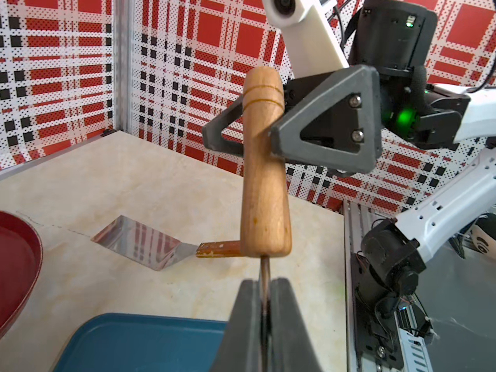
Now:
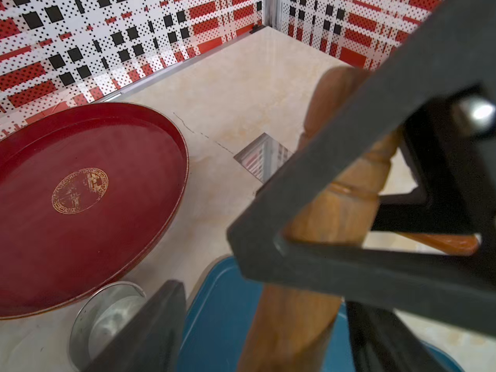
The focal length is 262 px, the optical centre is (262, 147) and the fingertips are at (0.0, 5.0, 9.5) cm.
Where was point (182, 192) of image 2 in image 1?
[35, 280]
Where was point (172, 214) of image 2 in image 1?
[22, 304]
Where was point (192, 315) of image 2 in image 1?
out of view
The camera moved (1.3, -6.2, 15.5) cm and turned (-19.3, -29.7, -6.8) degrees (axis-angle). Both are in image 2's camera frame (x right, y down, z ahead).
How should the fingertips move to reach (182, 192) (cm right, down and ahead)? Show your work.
Same point in image 1: (35, 280)
Lens distortion: small, but non-square pixels can throw off triangulation
Depth ≈ 33.7 cm
Right of the camera ≈ -10.3 cm
Down from the camera ≈ 5.4 cm
From the fingertips = (right, down, depth) - fingertips = (-10.3, 5.4, 33.7) - (0.0, 5.0, 9.5) = (-10.3, 0.4, 24.2) cm
Between the fingers? no
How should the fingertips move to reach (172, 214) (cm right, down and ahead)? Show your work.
Same point in image 1: (22, 304)
Lens distortion: small, but non-square pixels can throw off triangulation
Depth ≈ 31.8 cm
Right of the camera ≈ -10.9 cm
Down from the camera ≈ 7.7 cm
From the fingertips = (right, down, depth) - fingertips = (-10.9, 7.7, 31.8) - (0.0, 5.0, 9.5) = (-10.9, 2.7, 22.3) cm
Between the fingers? no
